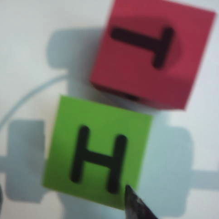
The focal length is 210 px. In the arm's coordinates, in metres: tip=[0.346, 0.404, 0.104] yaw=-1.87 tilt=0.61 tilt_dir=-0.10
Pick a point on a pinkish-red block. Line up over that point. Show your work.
Pinkish-red block: pixel (152, 52)
Where the gripper would land: (70, 177)
Gap right in the image ~ 0.042 m
Gap up in the image ~ 0.067 m
Image right, in the arm's axes = (cos(yaw), sin(yaw)) = (cos(-1.87), sin(-1.87)) = (-0.295, -0.956)
Image up, in the arm's axes = (-sin(yaw), cos(yaw)) = (0.956, -0.295)
Move = gap right * image right + gap up * image up = 0.042 * (-0.295, -0.956) + 0.067 * (0.956, -0.295) = (0.052, -0.060) m
Goal = tip + move = (0.346, 0.404) + (0.052, -0.060) = (0.398, 0.344) m
Length of the move = sqrt(0.052**2 + (-0.060)**2) = 0.079 m
Lined up already (within 0.02 m)? 0.079 >= 0.02, so no
